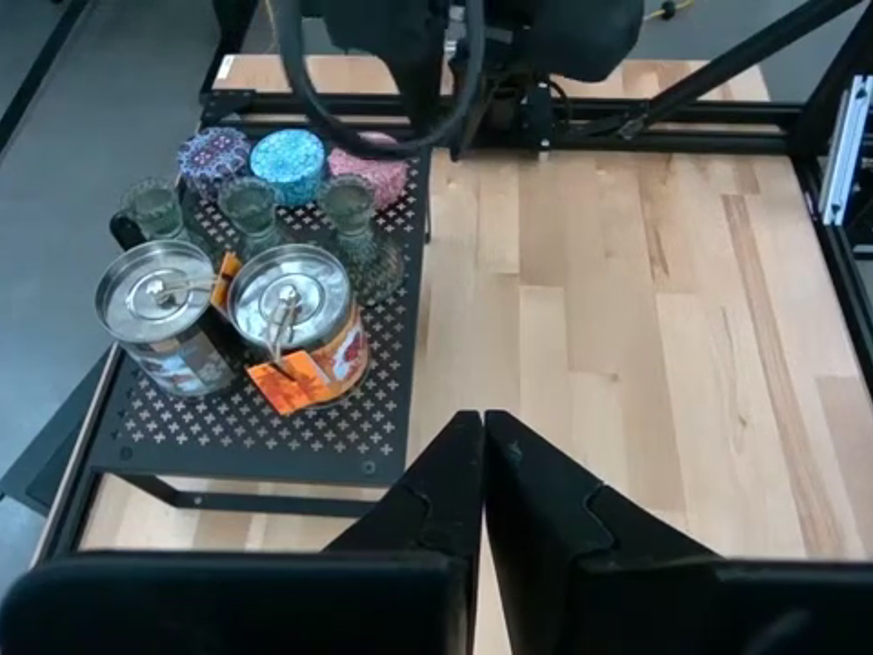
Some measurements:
open gripper how much for the blue patterned candle stick holder at pixel <286, 162>?
Approximately 0.059 m.
Find the distance between the blue patterned candle stick holder at pixel <286, 162> and the camera.
It's 0.488 m away.
please estimate depth for the purple-speckled holder at pixel <213, 153>
Somewhere near 0.492 m.
